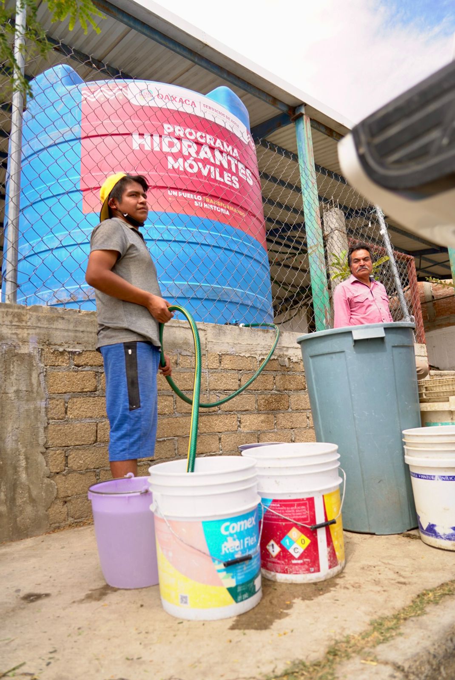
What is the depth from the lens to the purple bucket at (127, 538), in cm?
150.5
